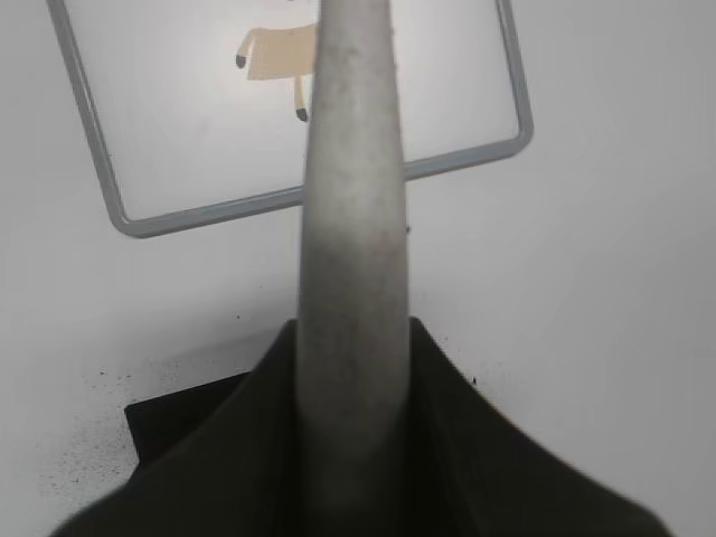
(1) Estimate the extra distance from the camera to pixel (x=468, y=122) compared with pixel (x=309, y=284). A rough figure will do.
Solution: around 0.20 m
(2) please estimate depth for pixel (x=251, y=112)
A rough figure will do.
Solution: around 0.28 m
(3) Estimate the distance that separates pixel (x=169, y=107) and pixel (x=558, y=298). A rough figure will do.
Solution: around 0.23 m
